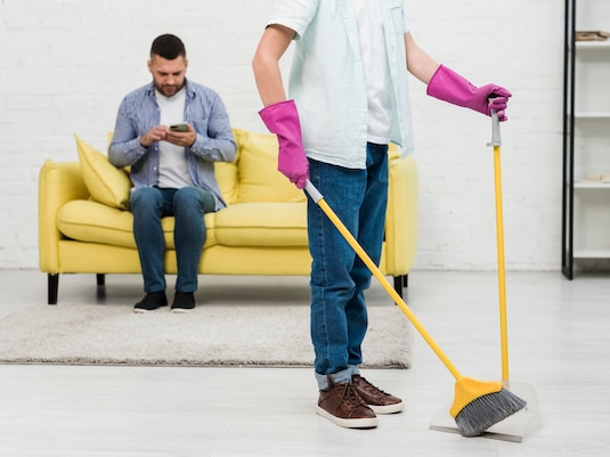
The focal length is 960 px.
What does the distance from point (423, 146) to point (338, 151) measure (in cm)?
285

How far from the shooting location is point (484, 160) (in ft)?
16.3

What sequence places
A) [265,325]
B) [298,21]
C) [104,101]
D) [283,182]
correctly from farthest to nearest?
[104,101], [283,182], [265,325], [298,21]

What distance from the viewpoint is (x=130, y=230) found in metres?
3.93

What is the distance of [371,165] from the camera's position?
7.59 ft

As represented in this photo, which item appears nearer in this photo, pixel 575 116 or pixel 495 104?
pixel 495 104

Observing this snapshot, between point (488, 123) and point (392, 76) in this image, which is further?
point (488, 123)

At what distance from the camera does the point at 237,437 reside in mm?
2206

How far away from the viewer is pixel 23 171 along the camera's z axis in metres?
5.22

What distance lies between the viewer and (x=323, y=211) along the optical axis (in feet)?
7.37

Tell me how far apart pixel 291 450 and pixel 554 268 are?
3193mm

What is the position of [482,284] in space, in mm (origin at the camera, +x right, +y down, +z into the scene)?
(849, 267, 4561)

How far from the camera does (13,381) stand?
275cm

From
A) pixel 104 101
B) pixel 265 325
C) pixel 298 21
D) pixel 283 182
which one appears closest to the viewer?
pixel 298 21

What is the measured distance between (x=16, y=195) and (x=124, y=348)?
2414 millimetres

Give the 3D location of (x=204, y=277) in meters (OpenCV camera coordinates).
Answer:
(-0.51, 0.25, 4.90)

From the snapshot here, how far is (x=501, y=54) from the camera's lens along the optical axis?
491cm

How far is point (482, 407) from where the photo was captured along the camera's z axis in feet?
6.89

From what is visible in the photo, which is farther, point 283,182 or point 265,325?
point 283,182

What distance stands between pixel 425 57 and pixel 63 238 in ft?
7.15

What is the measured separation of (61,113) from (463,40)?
2.17 metres

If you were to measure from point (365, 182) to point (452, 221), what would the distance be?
2.81 meters

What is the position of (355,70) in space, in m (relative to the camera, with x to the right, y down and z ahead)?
(0.12, -0.36, 2.20)
